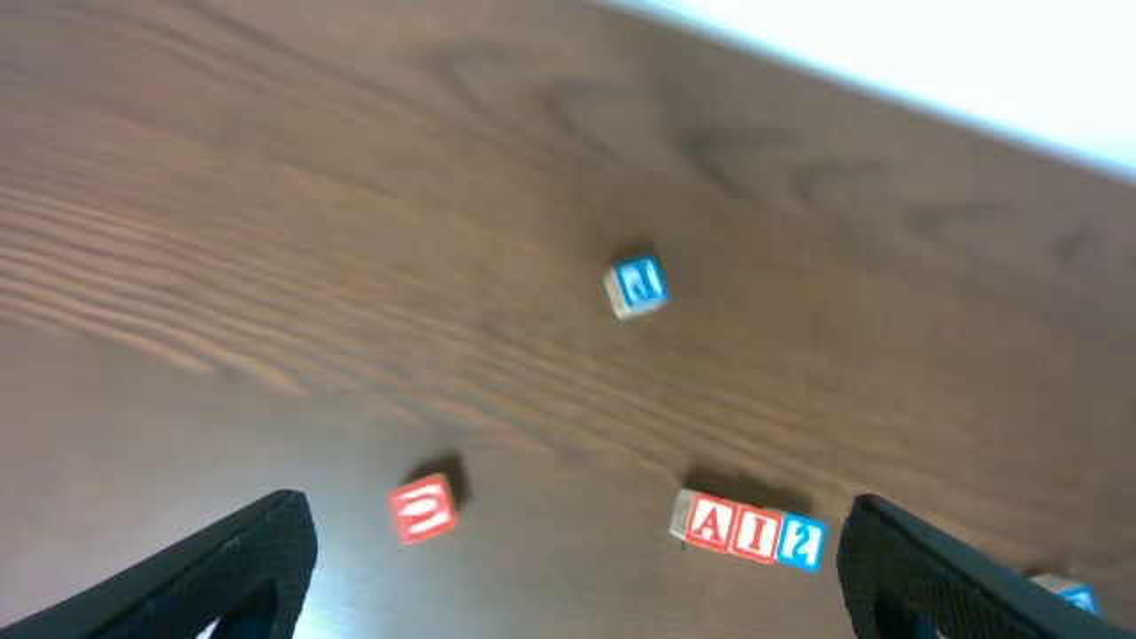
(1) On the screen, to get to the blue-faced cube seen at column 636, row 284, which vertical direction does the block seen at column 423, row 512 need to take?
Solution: up
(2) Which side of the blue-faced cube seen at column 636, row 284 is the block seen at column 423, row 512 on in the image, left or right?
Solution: left
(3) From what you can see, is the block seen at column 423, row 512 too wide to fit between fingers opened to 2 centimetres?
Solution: yep
